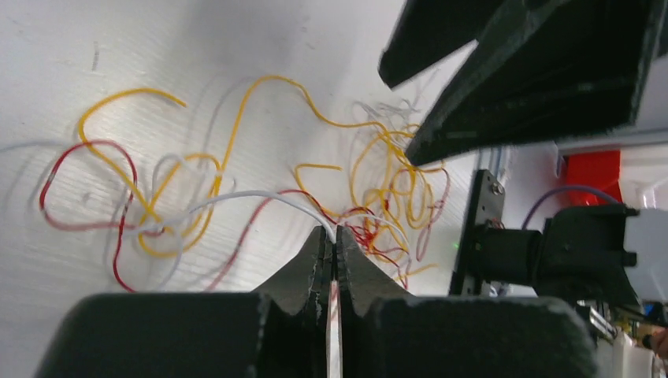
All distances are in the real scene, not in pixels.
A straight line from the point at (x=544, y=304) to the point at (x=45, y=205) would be 179 millimeters long.
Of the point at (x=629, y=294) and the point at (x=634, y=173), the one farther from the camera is the point at (x=634, y=173).
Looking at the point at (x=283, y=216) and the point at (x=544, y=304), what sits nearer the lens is the point at (x=544, y=304).
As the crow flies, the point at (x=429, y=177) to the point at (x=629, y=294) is 191 millimeters.
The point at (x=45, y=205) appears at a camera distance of 141 millimeters.
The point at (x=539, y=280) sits 334 millimeters from the camera.
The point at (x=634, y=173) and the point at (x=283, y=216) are 649 millimeters apart.
